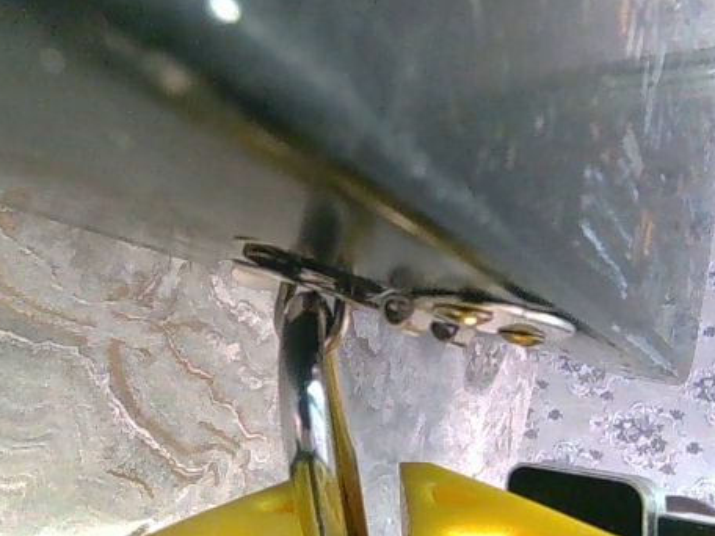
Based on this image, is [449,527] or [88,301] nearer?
[449,527]

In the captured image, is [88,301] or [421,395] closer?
[88,301]

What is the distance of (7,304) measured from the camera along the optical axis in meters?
0.110

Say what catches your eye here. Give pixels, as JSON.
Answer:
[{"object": "hasp", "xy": [431, 306]}]

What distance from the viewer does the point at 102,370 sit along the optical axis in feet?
0.429

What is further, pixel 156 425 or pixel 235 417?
pixel 235 417

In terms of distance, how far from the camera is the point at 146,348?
0.141 meters

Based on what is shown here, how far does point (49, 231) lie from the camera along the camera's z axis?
0.115 metres

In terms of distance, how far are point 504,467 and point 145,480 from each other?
1.378 feet

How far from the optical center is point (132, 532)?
145mm

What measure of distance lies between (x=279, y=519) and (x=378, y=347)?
0.598ft

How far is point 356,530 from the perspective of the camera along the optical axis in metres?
0.078

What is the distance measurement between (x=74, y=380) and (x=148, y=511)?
44 mm

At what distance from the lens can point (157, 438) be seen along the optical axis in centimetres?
14.9

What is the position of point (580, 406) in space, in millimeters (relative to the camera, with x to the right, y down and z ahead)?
(228, 141, 627)

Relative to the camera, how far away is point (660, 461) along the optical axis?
585 millimetres

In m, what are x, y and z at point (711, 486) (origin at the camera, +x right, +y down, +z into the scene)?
(0.326, 0.202, 0.563)

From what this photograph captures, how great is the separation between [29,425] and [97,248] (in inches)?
1.43
